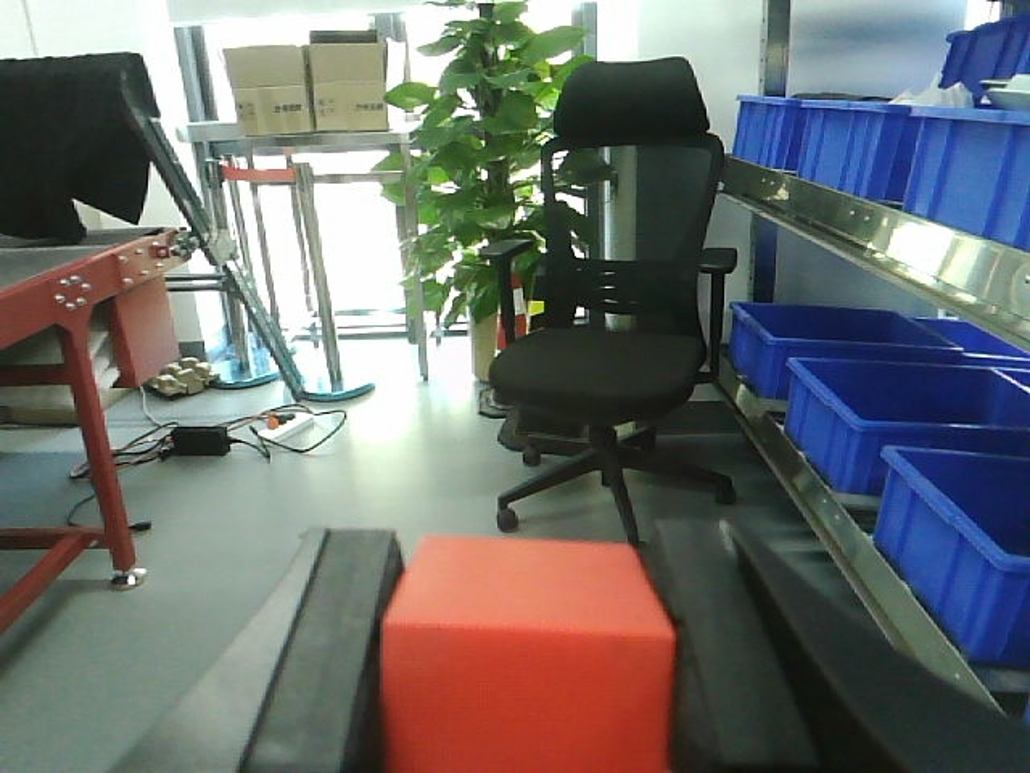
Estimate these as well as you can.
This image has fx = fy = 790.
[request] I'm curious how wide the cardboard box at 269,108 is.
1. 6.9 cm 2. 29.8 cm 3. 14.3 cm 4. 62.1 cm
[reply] 3. 14.3 cm
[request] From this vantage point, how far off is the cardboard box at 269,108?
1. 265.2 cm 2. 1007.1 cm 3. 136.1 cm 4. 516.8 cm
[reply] 1. 265.2 cm
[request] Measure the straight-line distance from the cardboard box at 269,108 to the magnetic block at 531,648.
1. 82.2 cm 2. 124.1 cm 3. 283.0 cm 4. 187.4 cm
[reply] 3. 283.0 cm
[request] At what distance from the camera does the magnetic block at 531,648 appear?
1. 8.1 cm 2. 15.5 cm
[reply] 1. 8.1 cm
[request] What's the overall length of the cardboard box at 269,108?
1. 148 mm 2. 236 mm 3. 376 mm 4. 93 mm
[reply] 2. 236 mm
